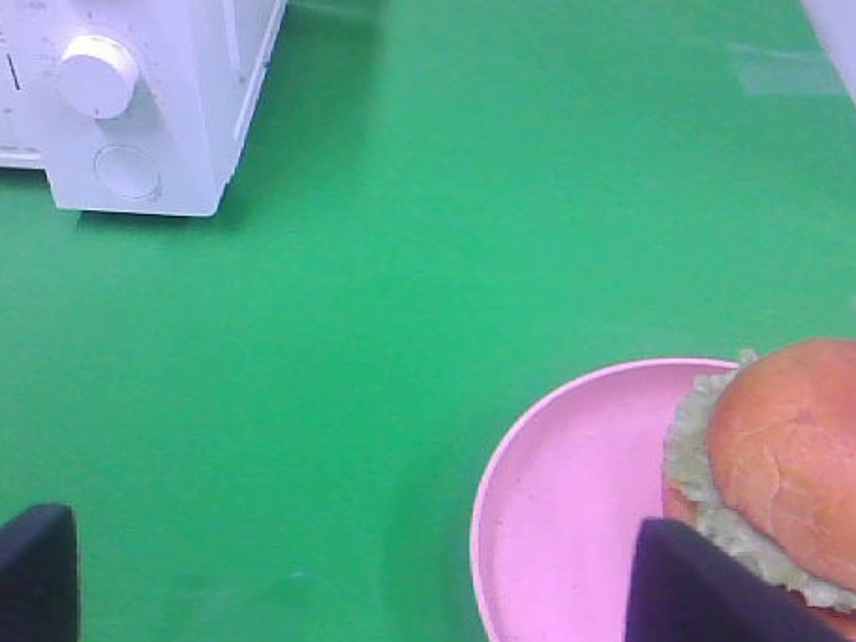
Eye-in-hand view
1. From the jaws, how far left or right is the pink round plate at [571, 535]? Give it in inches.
3.7 right
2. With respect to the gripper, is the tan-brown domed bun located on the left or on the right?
right
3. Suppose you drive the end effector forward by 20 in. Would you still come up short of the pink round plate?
No
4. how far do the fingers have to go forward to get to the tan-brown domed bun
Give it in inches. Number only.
7.0
